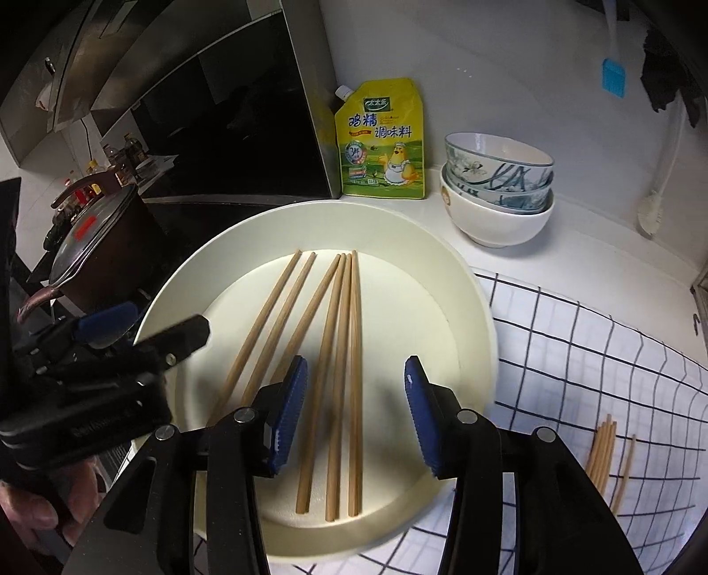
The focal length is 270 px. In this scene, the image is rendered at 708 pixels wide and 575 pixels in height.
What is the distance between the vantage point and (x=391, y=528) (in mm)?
97

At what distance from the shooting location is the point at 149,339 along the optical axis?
3.86 inches

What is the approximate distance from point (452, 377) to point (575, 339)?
0.468 ft

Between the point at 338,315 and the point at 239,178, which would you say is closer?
the point at 338,315

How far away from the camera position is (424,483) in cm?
13.8

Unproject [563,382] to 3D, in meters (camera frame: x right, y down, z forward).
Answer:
(0.188, 0.073, 0.185)

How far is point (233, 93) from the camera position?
268 mm

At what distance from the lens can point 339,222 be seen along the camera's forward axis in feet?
0.846

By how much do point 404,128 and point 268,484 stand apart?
408mm

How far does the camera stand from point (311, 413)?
0.190 metres

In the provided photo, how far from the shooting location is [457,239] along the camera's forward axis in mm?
308

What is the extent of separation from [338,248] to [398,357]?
0.435 feet

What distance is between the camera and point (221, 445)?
6.2 centimetres

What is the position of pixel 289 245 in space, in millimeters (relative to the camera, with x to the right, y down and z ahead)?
(-71, -61, 284)

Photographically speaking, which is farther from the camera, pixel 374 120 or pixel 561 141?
pixel 374 120

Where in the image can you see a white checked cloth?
(598, 354)

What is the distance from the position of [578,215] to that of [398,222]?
0.284m

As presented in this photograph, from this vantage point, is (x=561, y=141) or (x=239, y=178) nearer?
(x=561, y=141)
